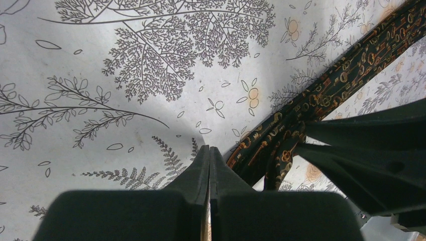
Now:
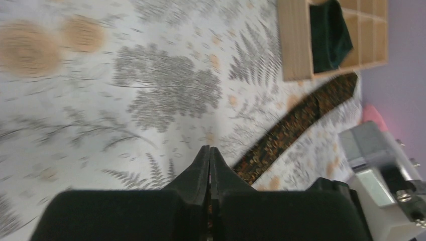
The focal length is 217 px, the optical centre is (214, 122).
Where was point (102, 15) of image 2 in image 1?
out of view
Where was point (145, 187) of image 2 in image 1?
[159, 182]
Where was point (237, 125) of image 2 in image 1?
[298, 70]
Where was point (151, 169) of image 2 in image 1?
[165, 158]
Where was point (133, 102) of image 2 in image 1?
[112, 53]
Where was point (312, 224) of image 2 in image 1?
on the gripper
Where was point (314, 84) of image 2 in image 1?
out of view
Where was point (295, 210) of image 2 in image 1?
on the gripper
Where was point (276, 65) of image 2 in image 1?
out of view
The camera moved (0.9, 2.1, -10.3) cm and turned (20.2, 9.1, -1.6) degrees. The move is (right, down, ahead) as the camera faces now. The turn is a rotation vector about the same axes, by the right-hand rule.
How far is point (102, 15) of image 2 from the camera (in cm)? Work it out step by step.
In image 1: out of view, so can't triangulate
Depth ≈ 18.8 cm
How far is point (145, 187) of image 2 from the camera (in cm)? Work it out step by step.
In image 1: (159, 182)
Lens distortion: small
With the camera's turn undone = (159, 182) rotated by (-20.2, -9.1, 1.6) degrees = (102, 283)
Disparity in y = 283 - 187 = 96 px
Pixels from centre = 283 - 122 = 161 px
Depth = (focal length * move down - pixels from centre * move ahead) / disparity = (217 * 2.1 - 161 * (-10.3)) / 96 = (455.7 - (-1658.3)) / 96 = 2114 / 96 = 22.0 cm
